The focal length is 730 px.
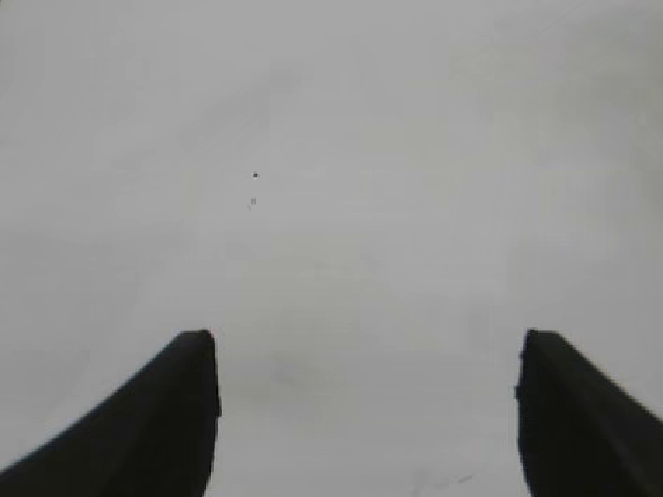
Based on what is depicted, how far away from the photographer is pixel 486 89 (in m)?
0.45

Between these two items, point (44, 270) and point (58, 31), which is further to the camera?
point (58, 31)

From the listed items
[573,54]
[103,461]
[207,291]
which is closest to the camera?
[103,461]

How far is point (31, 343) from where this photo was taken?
0.37 meters

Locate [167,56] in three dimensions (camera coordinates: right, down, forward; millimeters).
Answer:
(-107, -125, 477)

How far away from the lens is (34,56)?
0.48 meters

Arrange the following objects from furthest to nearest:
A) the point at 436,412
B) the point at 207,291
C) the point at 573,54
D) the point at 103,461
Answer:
the point at 573,54, the point at 207,291, the point at 436,412, the point at 103,461

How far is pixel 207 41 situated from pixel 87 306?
0.662 ft

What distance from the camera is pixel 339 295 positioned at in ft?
1.23

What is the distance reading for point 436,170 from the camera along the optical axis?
0.42 metres

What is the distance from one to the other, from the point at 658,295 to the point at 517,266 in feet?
0.23

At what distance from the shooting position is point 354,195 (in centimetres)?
41.0

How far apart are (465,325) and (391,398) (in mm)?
54

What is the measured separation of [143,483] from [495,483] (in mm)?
264

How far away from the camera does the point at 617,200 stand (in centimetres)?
40.1

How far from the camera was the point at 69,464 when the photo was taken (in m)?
0.08

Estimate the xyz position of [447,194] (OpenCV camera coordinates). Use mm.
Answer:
(66, -31, 408)

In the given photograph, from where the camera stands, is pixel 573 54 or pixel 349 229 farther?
pixel 573 54

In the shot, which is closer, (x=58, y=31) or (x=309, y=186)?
(x=309, y=186)

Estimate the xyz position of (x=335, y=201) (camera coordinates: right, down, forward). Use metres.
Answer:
(0.002, -0.027, 0.408)

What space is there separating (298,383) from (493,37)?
0.27 m

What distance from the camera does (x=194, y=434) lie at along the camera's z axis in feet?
0.36

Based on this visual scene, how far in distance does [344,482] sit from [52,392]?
145 mm
